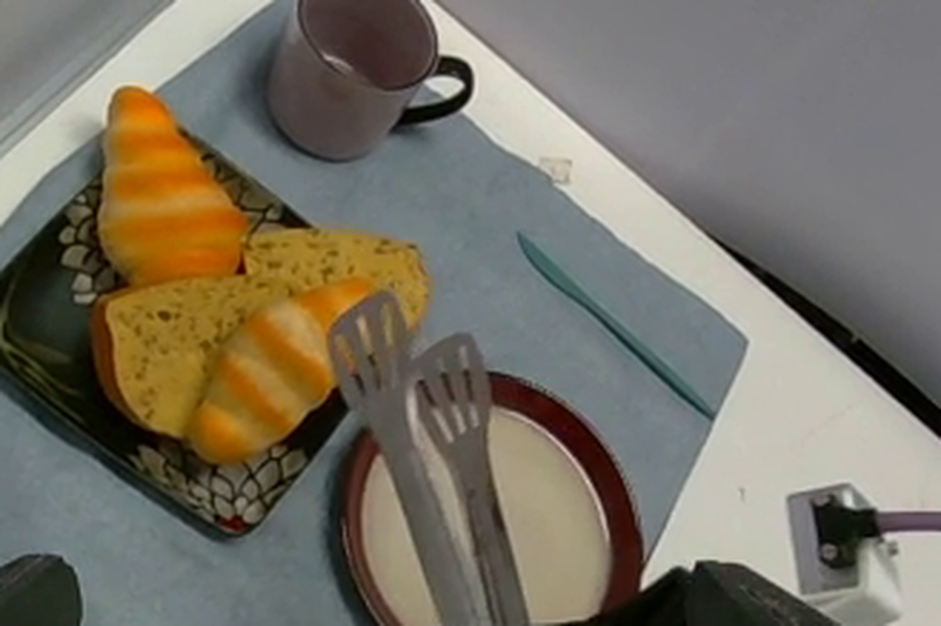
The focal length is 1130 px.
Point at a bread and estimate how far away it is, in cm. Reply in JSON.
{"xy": [170, 224], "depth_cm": 60.5}
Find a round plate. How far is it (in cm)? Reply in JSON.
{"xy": [564, 490], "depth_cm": 71.9}
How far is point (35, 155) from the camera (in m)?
0.650
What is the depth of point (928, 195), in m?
0.767
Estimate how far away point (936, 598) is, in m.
0.837
